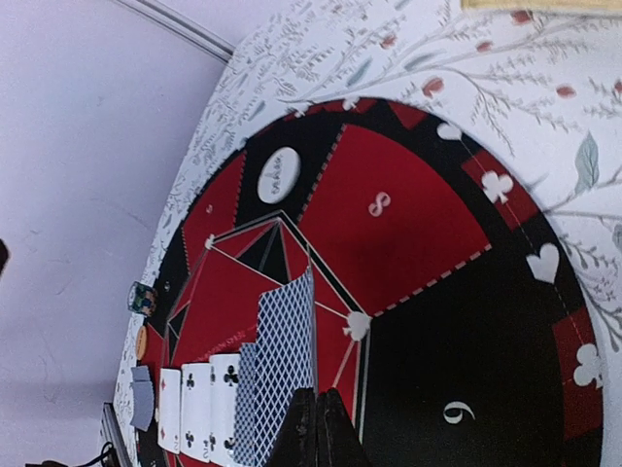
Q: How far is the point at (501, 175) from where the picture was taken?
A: ~12.8 cm
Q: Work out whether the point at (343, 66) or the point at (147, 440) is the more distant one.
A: The point at (147, 440)
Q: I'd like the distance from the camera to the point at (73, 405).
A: ~46.1 cm
